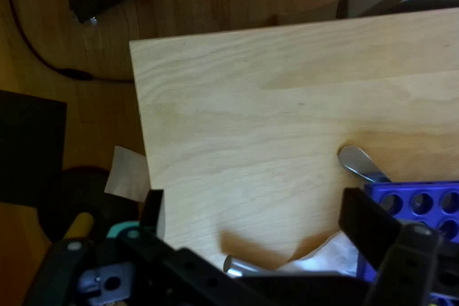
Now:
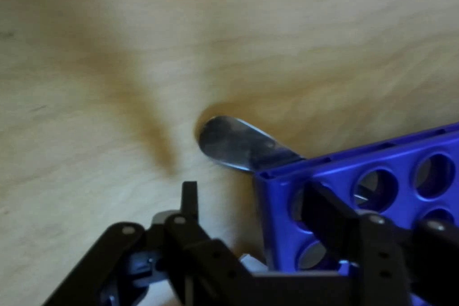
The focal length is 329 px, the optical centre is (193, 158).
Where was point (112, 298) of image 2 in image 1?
on the gripper
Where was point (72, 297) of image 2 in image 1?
on the gripper
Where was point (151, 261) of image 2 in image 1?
on the gripper
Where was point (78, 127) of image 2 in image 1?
[317, 139]
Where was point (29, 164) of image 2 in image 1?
[293, 149]
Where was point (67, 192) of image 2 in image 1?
[301, 165]
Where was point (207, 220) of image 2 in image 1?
hidden
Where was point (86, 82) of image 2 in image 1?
[328, 122]
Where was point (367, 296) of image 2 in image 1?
on the gripper
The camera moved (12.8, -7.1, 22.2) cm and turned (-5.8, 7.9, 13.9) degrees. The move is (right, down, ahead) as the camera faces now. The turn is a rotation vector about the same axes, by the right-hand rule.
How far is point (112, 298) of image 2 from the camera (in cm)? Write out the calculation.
Same point in image 1: it moves with the camera, so can't triangulate
Estimated depth: about 9.1 cm
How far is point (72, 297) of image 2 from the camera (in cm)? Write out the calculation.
Same point in image 1: it moves with the camera, so can't triangulate
Estimated depth: about 8.4 cm
